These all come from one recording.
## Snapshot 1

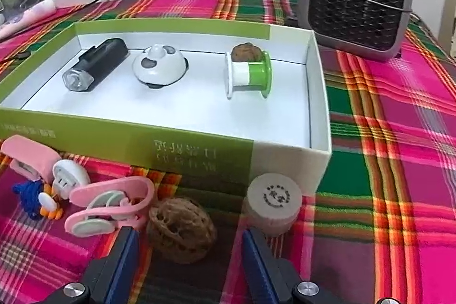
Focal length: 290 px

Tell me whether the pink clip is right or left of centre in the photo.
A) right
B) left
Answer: B
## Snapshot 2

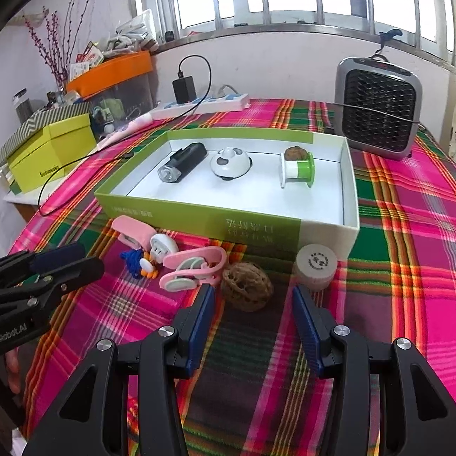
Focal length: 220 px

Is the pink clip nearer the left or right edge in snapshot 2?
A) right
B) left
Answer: B
